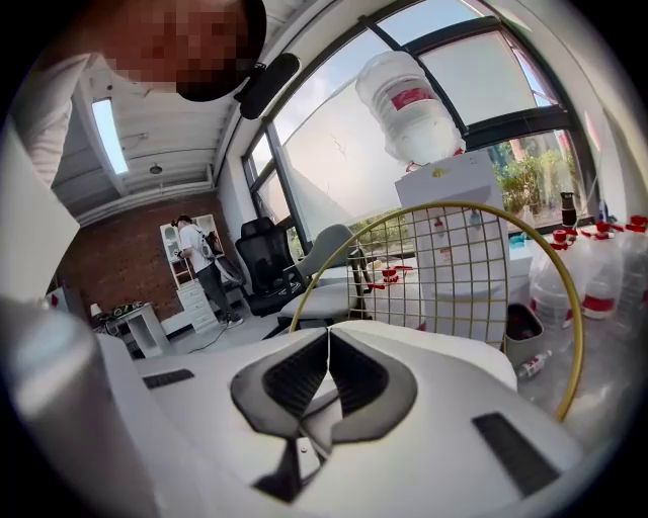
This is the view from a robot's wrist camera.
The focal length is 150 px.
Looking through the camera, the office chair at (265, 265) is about 1.39 meters away.
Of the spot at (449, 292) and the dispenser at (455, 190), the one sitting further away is the spot at (449, 292).
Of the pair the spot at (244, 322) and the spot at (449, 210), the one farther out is the spot at (244, 322).
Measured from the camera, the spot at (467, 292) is 0.36 meters away.
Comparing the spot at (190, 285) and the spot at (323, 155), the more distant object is the spot at (190, 285).
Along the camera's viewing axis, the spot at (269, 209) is 2.31 meters out.
